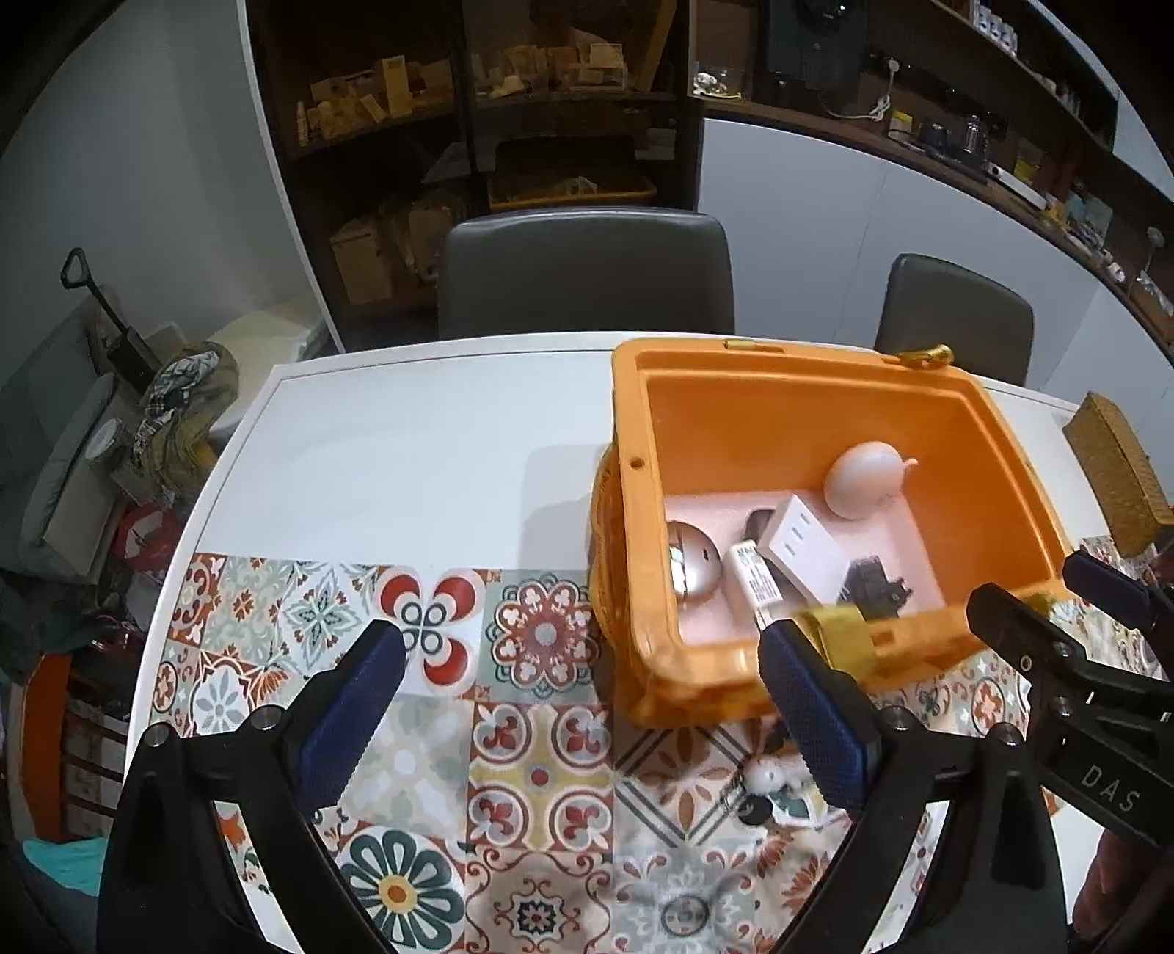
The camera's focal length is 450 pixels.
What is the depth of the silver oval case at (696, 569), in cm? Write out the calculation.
Physical size ≈ 5.1 cm
Edges: (692, 526), (700, 602)
Apparent size = √((700 − 692)² + (602 − 526)²) = 76 px
Distance = focal length × physical size ÷ apparent size = 450 × 5.1 ÷ 76 = 30.2 cm
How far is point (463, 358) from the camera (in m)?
0.483
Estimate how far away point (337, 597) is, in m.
0.319
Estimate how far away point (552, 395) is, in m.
0.438
